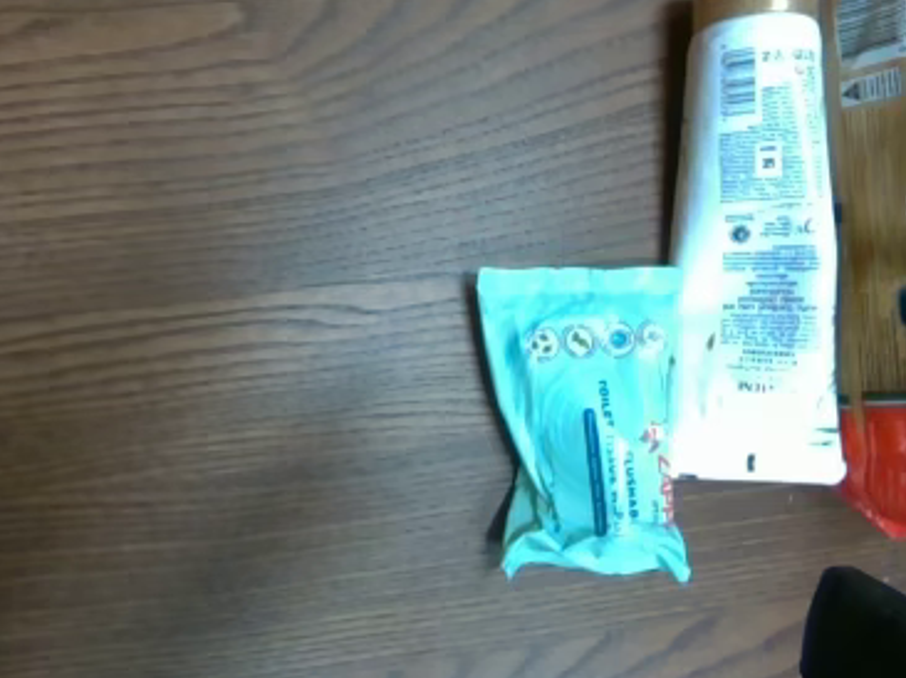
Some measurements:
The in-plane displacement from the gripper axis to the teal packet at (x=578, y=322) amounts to 8.3 centimetres to the right and 6.9 centimetres down.
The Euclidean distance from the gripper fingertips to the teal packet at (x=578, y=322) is 24.6 centimetres.
